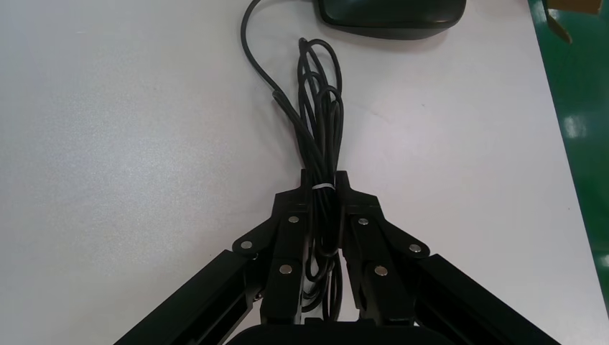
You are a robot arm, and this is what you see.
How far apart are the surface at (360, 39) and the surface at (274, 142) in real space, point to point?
9.8 cm
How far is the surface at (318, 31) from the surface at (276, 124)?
7.2 cm
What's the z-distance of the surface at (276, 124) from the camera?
19.5 cm
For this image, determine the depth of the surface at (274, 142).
19.4 cm
